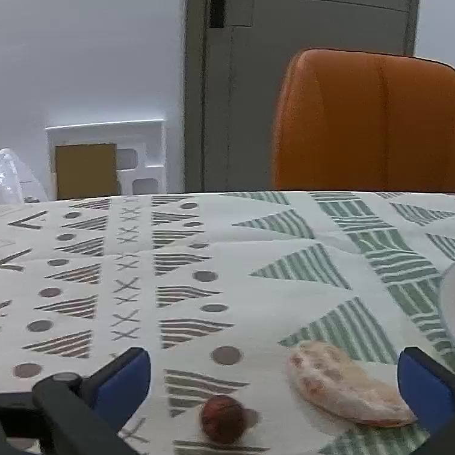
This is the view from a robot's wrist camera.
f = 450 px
> The dark red round fruit @ column 222, row 414 width (millimetres)? A rough figure will do. Say it as you would aloud.
Twenty-three millimetres
> Tell me how far into the scene the dark red round fruit @ column 222, row 414 sits, measured from the camera. In millimetres, please. A rough figure will do. Say it as you would aloud.
Two hundred thirteen millimetres
> The patterned cloth is how far from the camera (millimetres)? A rough figure will do. Say it as you would aloud.
Three hundred four millimetres
